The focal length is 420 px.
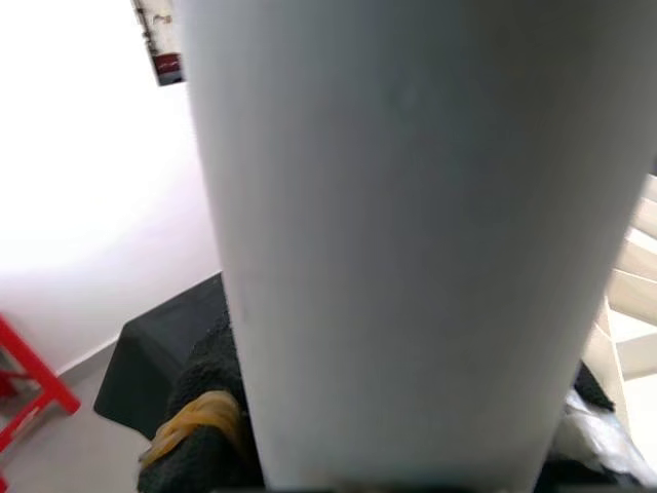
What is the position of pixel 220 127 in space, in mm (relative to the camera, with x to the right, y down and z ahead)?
(-13, -13, 48)

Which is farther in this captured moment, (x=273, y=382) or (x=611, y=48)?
(x=273, y=382)

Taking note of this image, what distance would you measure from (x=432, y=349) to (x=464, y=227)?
16 mm

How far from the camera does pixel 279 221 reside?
1.89 inches

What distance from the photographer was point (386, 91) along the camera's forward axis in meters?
0.040

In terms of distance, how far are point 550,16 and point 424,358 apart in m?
0.039

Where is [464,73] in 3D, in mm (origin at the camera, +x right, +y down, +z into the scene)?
(13, -16, 39)

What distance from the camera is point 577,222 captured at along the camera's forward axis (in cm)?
4.6

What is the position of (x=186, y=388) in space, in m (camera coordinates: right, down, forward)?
(-0.025, 0.026, 0.071)

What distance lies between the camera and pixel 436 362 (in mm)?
52

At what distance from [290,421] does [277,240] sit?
0.097 ft

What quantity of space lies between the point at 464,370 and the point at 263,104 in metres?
0.040

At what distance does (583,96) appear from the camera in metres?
0.040

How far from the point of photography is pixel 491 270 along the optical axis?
4.6cm

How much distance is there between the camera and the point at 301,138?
0.043m

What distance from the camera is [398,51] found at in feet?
0.129

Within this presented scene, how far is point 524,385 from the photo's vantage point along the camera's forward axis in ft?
0.179
